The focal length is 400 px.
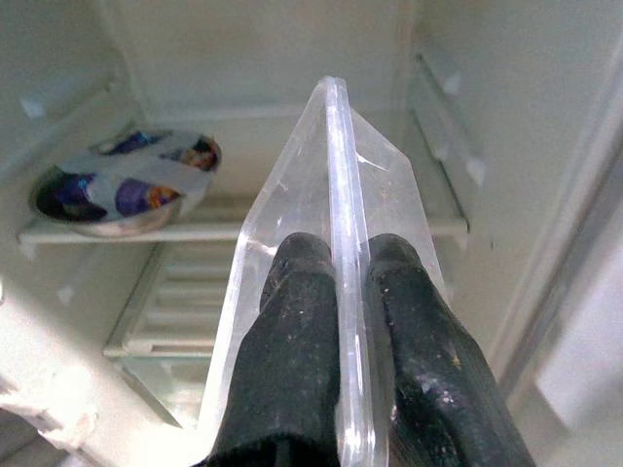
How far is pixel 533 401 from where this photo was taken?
21.7 centimetres

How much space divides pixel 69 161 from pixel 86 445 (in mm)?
303

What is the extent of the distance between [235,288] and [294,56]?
14.00 inches

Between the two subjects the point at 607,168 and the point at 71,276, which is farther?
the point at 71,276

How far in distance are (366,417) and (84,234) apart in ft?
1.023

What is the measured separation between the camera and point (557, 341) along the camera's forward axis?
0.194m

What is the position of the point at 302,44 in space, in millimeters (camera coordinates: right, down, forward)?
(-7, -211, 446)

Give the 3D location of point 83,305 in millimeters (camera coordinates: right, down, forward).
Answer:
(-240, 84, 413)

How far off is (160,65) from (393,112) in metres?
0.291

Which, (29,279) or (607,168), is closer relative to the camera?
(607,168)

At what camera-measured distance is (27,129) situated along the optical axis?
0.348 metres

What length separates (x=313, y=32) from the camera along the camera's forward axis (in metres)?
0.439

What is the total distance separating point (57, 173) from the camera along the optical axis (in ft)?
1.184

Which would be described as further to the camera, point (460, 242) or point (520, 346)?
point (460, 242)

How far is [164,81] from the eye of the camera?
1.582 feet

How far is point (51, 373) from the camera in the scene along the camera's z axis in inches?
14.59

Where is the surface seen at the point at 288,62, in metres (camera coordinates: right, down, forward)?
(-0.024, -0.194, 0.456)

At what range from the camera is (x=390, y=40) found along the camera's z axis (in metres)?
0.436

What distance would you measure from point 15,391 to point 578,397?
417mm

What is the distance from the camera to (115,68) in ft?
1.518

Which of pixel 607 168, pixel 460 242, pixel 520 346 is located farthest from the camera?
pixel 460 242

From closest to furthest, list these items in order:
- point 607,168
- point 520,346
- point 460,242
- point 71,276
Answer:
point 607,168, point 520,346, point 460,242, point 71,276

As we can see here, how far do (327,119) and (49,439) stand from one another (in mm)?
432
